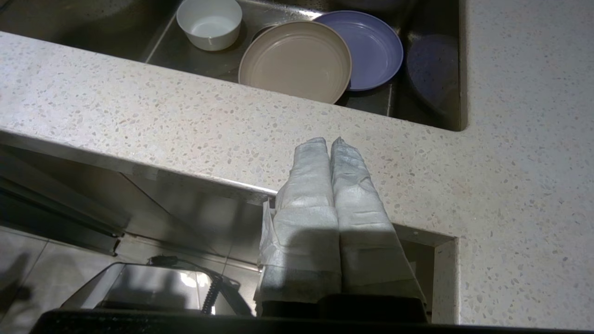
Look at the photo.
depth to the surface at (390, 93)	520 mm
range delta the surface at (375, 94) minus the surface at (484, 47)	218 mm
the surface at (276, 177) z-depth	237 mm
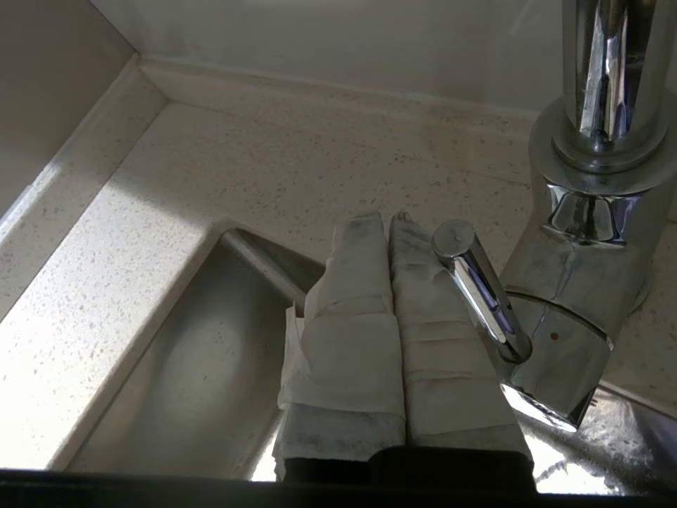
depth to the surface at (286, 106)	298 mm
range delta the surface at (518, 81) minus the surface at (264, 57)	-91 mm
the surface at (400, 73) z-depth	218 mm
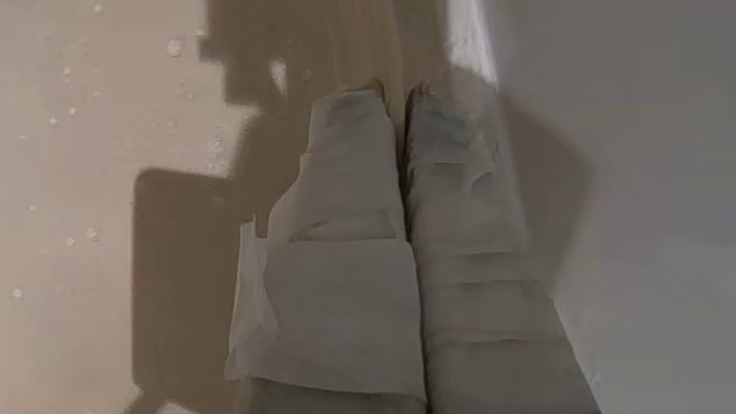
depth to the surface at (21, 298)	174 mm
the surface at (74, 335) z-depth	176 mm
